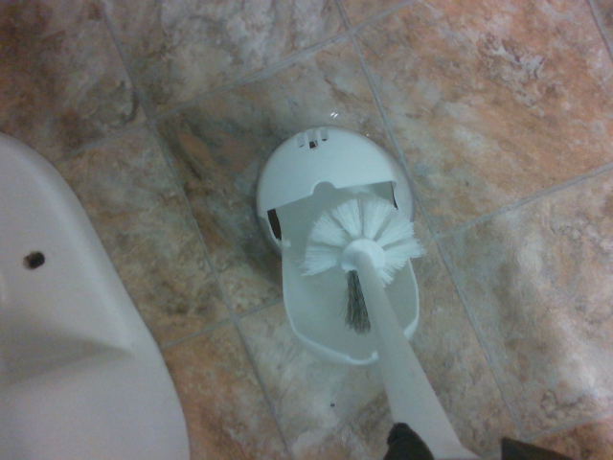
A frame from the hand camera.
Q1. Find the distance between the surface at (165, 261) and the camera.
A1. about 534 millimeters

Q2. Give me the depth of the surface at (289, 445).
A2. about 528 millimeters

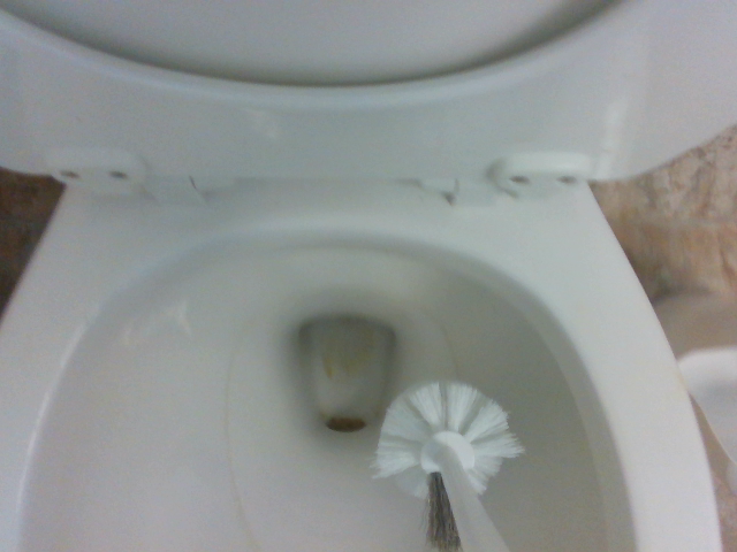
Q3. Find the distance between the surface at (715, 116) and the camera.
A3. about 242 millimeters

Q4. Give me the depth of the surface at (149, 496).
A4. about 412 millimeters

